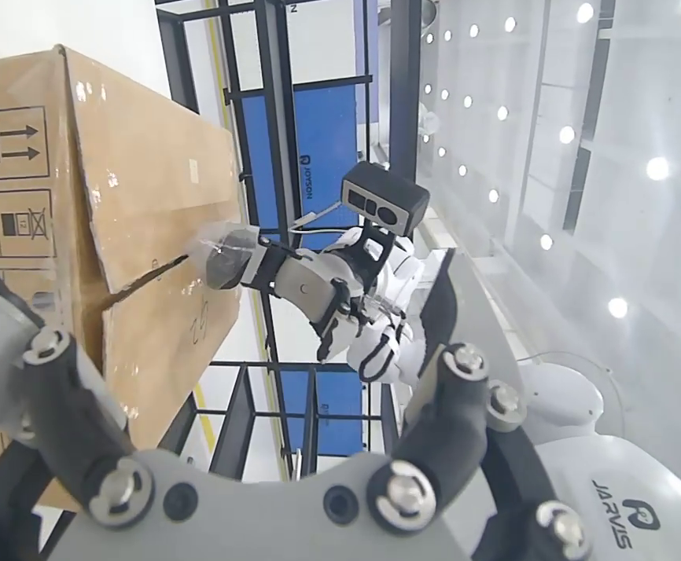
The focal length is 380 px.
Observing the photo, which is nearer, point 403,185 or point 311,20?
point 403,185

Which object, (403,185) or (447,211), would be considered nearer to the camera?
(403,185)

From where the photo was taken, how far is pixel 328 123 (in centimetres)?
275.9

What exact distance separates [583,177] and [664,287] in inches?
64.86

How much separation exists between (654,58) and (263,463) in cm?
559.0

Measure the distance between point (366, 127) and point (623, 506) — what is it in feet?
8.985

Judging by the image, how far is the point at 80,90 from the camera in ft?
0.461

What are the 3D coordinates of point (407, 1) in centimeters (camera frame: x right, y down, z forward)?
(15.3, -59.9, 77.8)

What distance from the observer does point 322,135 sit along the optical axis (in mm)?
2797

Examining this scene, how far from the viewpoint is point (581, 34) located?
4.756 m

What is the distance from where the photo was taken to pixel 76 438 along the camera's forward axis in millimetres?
62

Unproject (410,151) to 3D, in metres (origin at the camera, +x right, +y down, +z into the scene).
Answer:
(0.172, -0.318, 0.947)

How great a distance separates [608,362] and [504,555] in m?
6.419

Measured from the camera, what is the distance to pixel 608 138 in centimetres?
489.4

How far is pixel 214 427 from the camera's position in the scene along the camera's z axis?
239.7 cm

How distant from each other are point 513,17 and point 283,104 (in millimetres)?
6142

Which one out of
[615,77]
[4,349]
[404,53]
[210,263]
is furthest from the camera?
[615,77]

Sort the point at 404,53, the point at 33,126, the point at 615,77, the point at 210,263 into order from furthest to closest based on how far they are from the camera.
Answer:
the point at 615,77
the point at 404,53
the point at 210,263
the point at 33,126

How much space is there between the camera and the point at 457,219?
7433 mm

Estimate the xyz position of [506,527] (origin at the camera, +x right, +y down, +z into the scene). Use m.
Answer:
(0.031, 0.047, 0.081)

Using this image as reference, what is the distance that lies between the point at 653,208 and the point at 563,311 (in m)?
1.735

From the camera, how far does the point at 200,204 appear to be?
294mm

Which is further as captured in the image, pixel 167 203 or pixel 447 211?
pixel 447 211
